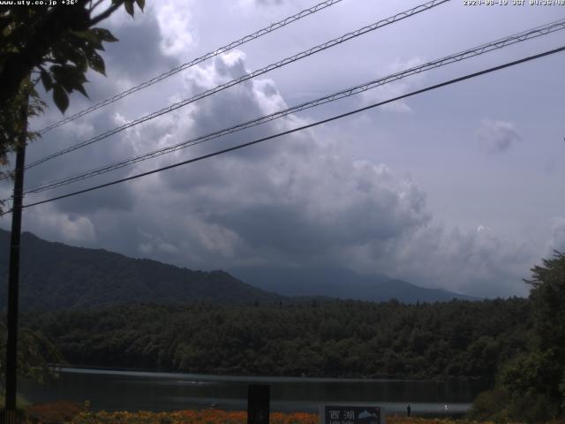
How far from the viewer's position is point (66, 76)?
4902 millimetres

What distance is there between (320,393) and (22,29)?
2517 inches

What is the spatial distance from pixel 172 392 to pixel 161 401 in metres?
12.9

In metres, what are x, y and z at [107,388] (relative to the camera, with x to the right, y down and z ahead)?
(-15.04, 15.11, 67.75)

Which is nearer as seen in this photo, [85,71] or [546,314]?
[85,71]

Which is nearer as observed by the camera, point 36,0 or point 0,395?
point 36,0

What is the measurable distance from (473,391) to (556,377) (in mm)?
53137

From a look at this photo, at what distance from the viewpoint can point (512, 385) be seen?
29438mm

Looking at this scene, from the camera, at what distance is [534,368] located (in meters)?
28.6

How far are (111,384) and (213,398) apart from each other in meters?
20.3

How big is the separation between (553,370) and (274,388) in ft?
157

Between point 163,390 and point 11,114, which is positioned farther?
point 163,390

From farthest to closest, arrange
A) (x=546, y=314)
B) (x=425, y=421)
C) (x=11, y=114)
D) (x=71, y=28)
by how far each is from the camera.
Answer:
(x=546, y=314), (x=425, y=421), (x=11, y=114), (x=71, y=28)

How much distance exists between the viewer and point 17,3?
4828 mm

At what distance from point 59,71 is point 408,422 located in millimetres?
16772

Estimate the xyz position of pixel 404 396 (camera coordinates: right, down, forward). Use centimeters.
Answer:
(1084, 1632, 7000)

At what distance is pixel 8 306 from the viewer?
808 inches

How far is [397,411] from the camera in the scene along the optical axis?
148 feet

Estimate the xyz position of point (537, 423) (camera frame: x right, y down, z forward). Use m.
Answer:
(8.43, 7.00, 26.12)

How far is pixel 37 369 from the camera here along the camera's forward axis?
24.6 meters

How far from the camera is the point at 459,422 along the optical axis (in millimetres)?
21016

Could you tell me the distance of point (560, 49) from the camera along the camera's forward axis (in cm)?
1134

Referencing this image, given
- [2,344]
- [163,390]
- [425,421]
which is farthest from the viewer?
[163,390]
